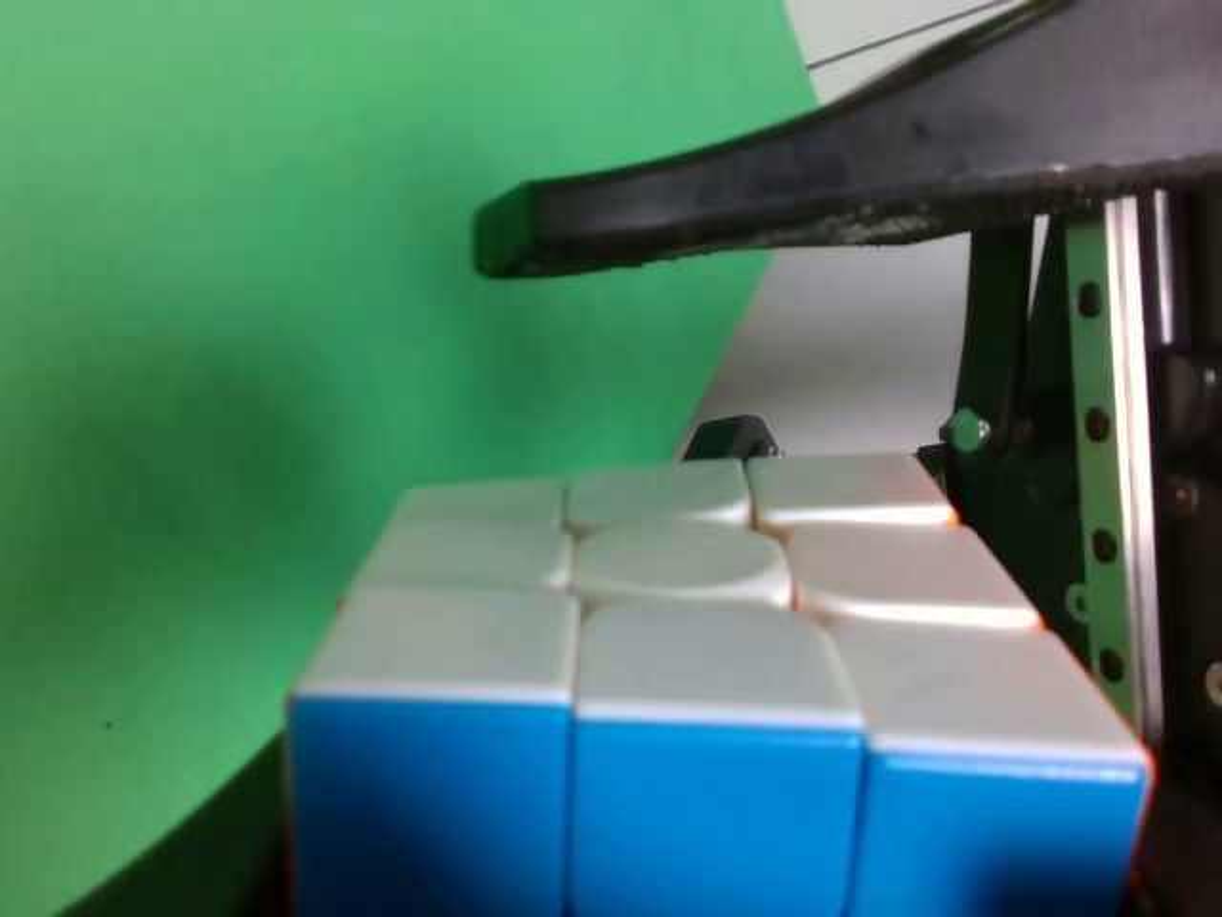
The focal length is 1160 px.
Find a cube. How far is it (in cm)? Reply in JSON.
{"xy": [707, 671], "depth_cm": 7.3}
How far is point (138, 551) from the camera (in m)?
0.322
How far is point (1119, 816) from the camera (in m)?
0.068
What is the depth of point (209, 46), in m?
0.350
